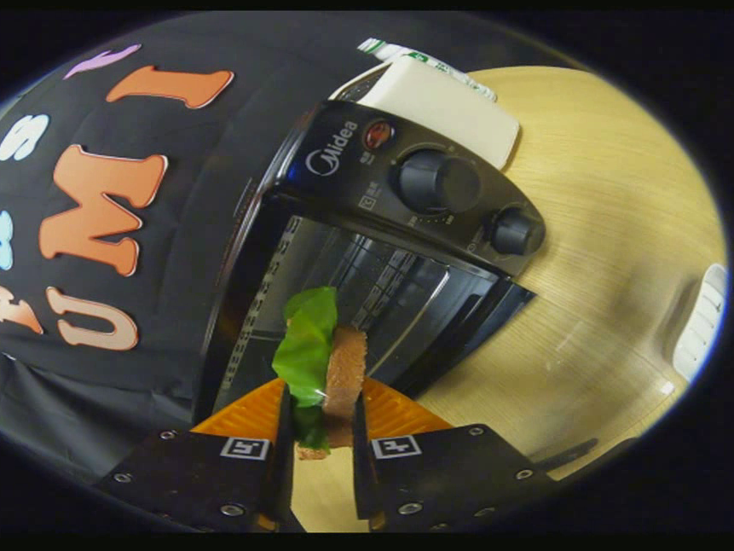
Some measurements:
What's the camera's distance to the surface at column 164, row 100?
349 millimeters
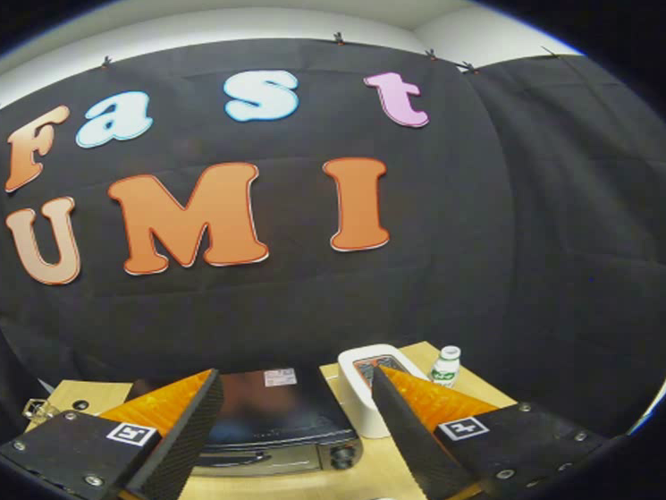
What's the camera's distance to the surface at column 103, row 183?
546 millimeters
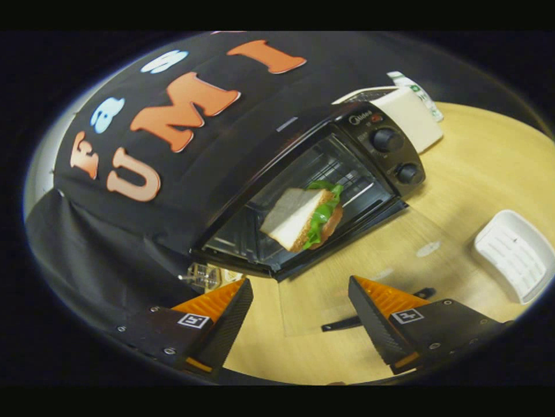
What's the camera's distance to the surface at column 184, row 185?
750 millimeters
